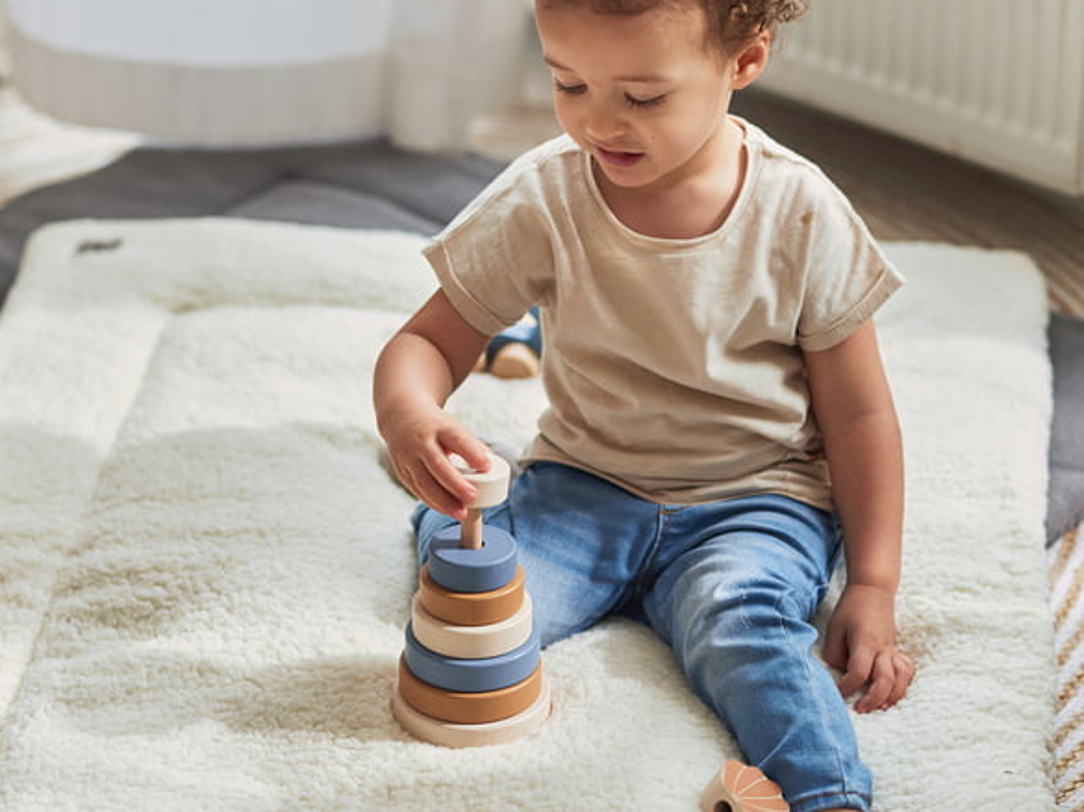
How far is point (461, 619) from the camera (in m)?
1.178
